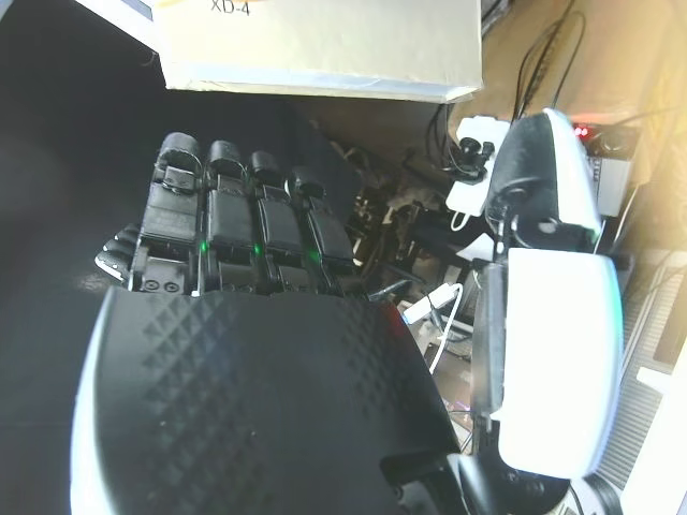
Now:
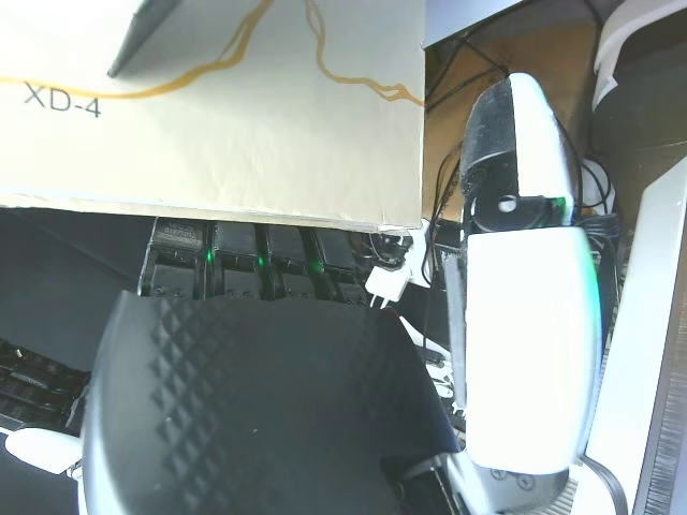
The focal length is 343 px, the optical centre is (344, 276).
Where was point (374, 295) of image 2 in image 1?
[456, 212]
